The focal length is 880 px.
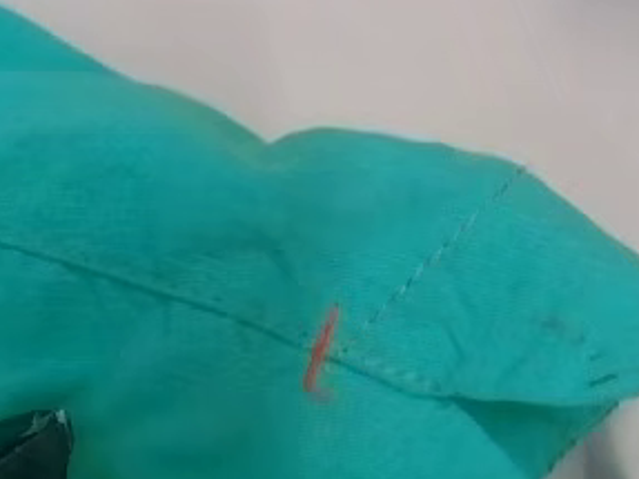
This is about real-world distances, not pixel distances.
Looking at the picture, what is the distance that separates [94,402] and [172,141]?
1.39 inches

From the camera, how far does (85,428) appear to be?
0.10 meters

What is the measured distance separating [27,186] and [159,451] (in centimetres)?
3.7

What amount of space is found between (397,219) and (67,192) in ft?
0.14

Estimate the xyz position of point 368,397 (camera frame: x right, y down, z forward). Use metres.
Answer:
(0.006, 0.018, 0.099)

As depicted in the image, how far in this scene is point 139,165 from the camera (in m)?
0.11

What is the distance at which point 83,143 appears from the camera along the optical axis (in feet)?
0.36

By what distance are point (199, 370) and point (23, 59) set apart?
5.4 centimetres

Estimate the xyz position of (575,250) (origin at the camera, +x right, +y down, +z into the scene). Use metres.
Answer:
(0.034, 0.002, 0.118)

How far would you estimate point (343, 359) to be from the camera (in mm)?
101

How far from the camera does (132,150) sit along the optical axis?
0.11 metres

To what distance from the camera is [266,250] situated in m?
0.11

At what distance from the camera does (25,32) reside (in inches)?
4.90

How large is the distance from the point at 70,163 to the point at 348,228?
3.5 cm

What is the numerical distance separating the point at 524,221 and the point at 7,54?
0.242 feet

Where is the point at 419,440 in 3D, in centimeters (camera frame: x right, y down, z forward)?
(1.1, 2.3, 9.7)

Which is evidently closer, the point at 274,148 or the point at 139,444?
the point at 139,444

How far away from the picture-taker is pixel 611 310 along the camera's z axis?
0.370 feet

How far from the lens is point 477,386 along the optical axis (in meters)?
0.10
